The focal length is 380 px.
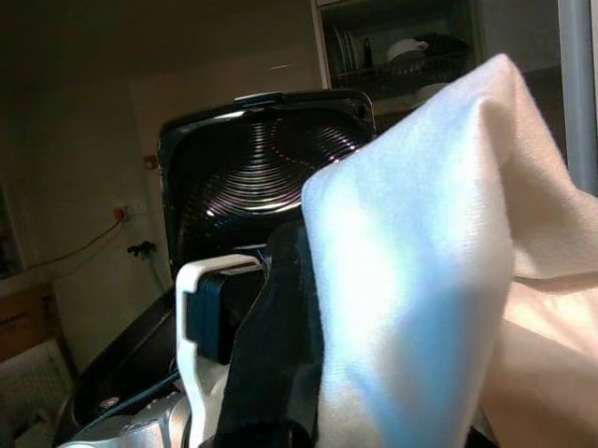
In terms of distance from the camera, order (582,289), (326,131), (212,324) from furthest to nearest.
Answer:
(326,131), (212,324), (582,289)

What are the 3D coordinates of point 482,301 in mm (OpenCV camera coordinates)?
(35, 15, 71)

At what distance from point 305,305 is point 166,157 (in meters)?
0.915

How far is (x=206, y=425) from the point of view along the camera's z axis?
171mm

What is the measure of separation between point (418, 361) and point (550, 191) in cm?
4.2

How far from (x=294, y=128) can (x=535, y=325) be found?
2.708ft

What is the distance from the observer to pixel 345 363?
7.4 centimetres

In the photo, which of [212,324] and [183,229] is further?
[183,229]

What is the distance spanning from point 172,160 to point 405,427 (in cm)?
91.9

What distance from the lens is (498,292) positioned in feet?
0.234

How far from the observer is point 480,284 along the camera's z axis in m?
0.071

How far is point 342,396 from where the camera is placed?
0.073m

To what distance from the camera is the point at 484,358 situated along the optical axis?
74mm

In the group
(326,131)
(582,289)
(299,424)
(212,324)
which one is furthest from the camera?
(326,131)

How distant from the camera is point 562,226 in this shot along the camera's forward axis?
0.080 meters

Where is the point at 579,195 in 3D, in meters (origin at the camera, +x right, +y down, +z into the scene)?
(0.056, -0.005, 0.074)

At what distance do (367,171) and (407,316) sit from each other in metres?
0.030

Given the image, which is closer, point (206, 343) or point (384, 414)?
point (384, 414)

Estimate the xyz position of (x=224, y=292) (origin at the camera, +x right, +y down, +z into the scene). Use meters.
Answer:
(-0.034, 0.033, 0.173)

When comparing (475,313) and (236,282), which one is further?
(236,282)

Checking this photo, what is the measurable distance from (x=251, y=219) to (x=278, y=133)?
8.41 inches

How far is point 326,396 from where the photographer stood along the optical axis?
73 millimetres

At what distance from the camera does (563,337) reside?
0.316ft
